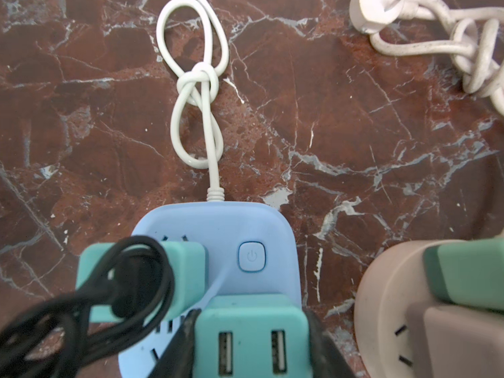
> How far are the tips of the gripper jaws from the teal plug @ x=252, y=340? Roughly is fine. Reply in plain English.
The Euclidean distance from the gripper fingertips to the teal plug @ x=252, y=340 is 2 cm.
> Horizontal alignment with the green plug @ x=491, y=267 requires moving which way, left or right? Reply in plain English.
Relative to my fingers, the green plug @ x=491, y=267 is on my right.
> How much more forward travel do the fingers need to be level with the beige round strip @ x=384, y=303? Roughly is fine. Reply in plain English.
To be level with the beige round strip @ x=384, y=303, the gripper must still advance 2 cm.
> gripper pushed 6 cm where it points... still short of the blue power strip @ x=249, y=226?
no
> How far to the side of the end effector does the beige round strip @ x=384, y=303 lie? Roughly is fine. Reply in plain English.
Relative to the jaws, the side-to-side position of the beige round strip @ x=384, y=303 is 8 cm to the right.
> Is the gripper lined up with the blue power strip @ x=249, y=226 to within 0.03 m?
yes
